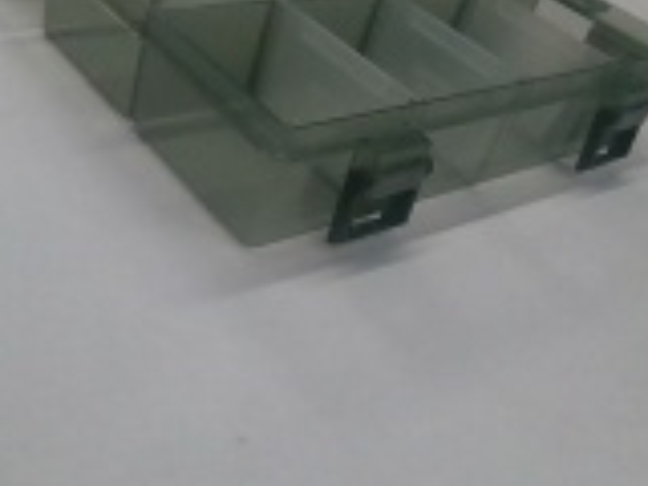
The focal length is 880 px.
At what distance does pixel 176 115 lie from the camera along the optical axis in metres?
0.247

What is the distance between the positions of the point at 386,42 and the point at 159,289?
0.137m

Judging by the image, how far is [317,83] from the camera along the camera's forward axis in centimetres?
26.8

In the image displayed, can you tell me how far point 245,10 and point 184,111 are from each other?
1.80 inches

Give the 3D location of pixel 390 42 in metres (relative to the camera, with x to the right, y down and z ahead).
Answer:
(0.022, -0.069, 0.308)

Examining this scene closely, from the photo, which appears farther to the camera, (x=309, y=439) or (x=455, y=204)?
(x=455, y=204)

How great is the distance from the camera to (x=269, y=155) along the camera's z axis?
0.217 meters

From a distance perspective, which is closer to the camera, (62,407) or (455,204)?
(62,407)

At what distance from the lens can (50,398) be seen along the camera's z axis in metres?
0.183

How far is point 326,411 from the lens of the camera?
0.677ft

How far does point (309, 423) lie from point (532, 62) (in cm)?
17.8

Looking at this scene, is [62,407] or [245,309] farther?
[245,309]

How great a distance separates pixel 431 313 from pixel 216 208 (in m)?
0.065

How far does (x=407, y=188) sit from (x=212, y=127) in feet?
0.188

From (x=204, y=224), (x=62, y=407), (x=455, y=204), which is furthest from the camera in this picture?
(x=455, y=204)

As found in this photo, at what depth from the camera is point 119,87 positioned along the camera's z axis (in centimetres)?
26.7

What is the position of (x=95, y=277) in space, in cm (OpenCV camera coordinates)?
(-5.8, 0.9, 21.5)

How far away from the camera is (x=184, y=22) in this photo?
0.257 metres

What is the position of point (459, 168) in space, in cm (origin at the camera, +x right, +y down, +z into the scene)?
(4.1, -2.4, 28.7)

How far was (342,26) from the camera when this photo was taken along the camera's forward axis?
0.303 m

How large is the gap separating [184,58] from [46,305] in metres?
0.076

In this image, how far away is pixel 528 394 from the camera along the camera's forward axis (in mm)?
233

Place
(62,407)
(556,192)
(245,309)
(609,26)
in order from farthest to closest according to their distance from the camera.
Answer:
(609,26) > (556,192) > (245,309) > (62,407)
